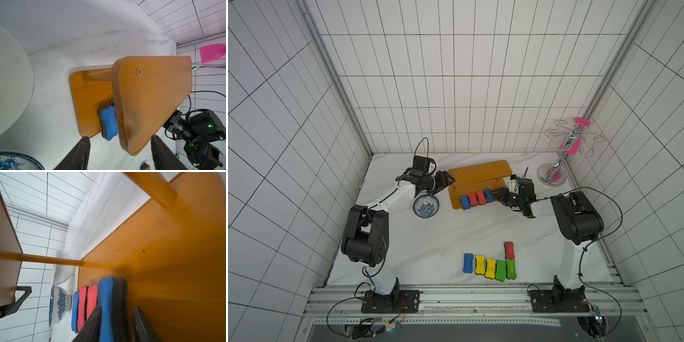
The end blue eraser near column 106, row 297, relative to the gripper: left side or right side? Answer in a sentence.
=> To center on the end blue eraser near column 106, row 297, the arm must translate left.
